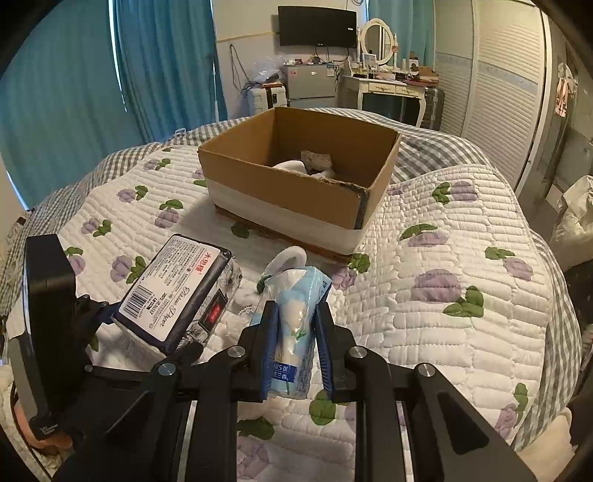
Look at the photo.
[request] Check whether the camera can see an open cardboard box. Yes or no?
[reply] Yes.
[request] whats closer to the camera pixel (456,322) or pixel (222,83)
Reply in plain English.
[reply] Pixel (456,322) is nearer the lens.
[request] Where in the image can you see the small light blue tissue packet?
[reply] (293,334)
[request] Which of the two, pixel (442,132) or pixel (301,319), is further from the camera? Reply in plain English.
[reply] Pixel (442,132), by depth.
